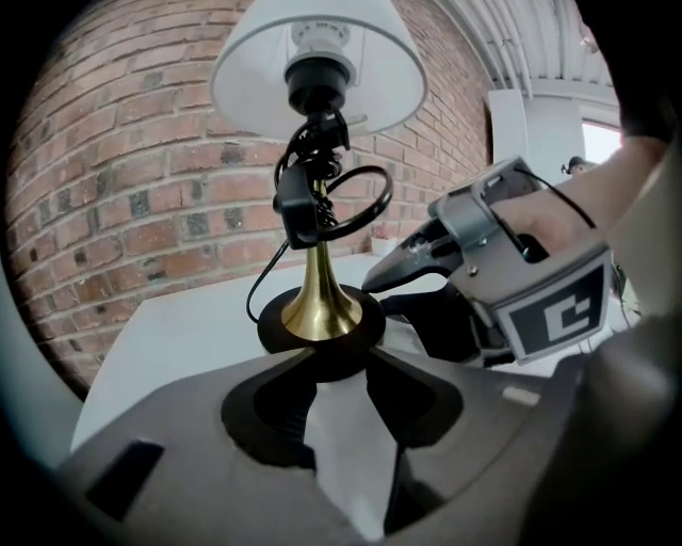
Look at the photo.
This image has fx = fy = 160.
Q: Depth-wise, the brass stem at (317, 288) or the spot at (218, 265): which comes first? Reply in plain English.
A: In the comparison between the brass stem at (317, 288) and the spot at (218, 265), the closer to the camera is the brass stem at (317, 288).
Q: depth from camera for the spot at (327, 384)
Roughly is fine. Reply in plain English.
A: Seen from the camera, the spot at (327, 384) lies at a depth of 12cm.
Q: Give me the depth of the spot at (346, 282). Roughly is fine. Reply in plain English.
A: Seen from the camera, the spot at (346, 282) lies at a depth of 28cm.
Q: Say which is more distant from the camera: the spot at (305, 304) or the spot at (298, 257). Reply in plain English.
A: Between the spot at (305, 304) and the spot at (298, 257), the object deeper in the scene is the spot at (298, 257).
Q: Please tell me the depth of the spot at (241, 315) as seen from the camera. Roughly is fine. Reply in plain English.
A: The range from the camera to the spot at (241, 315) is 19cm.
